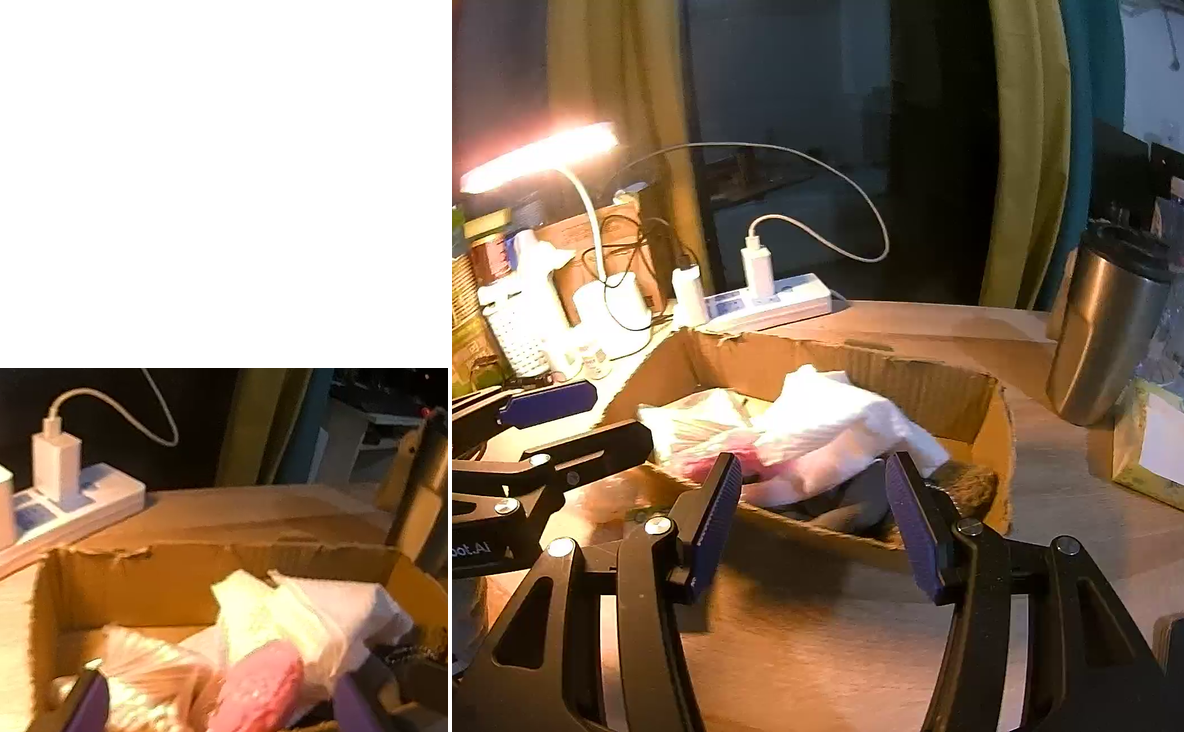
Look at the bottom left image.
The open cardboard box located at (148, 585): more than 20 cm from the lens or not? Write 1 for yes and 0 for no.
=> 1
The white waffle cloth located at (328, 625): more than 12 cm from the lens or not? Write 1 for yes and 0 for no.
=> 1
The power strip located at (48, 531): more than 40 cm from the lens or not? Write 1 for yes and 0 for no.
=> 0
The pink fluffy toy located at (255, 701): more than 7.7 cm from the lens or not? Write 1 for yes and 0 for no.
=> 1
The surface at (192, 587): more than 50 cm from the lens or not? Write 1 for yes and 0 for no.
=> 0
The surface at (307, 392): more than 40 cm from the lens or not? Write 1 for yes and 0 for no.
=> 1
